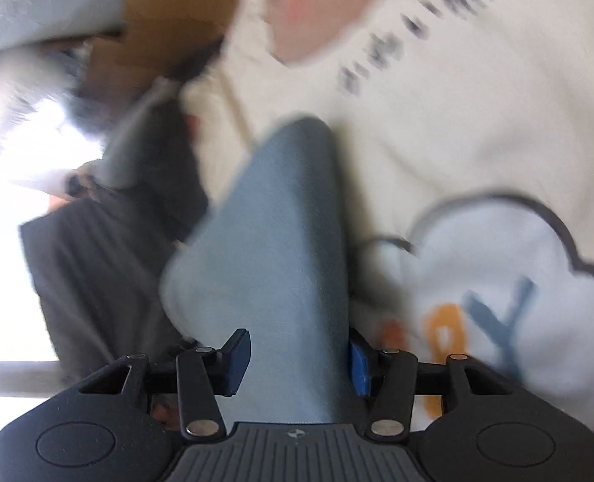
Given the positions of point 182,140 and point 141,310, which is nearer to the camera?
point 182,140

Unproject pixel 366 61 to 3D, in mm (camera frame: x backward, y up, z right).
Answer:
(-129, 85, 33)

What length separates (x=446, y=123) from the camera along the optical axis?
93 mm

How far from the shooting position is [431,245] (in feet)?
0.34

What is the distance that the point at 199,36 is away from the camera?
518 mm

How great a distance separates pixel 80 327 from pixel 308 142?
0.63m

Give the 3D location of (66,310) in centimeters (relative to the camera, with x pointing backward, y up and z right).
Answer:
(-52.3, -13.7, -48.5)

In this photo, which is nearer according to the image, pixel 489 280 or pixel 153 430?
pixel 153 430

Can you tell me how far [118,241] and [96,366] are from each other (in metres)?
0.27

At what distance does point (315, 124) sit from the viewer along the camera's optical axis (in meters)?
0.14

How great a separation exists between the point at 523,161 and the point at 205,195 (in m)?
0.41

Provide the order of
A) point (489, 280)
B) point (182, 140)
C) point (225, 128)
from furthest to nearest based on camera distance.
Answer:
point (182, 140) → point (225, 128) → point (489, 280)

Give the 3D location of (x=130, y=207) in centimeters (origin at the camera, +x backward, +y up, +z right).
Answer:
(-56.3, 7.0, -33.0)

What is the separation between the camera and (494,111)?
0.245 feet

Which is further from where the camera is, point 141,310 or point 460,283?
point 141,310

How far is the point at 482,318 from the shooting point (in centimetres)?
8.2

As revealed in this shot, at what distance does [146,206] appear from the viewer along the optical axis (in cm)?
54.5

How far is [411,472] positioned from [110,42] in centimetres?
71.6

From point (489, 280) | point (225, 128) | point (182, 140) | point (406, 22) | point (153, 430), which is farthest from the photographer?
point (182, 140)

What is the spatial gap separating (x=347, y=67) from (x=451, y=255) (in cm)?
10.8

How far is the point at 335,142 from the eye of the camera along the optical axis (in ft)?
0.49

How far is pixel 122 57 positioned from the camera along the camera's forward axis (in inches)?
19.44

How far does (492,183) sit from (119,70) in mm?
711
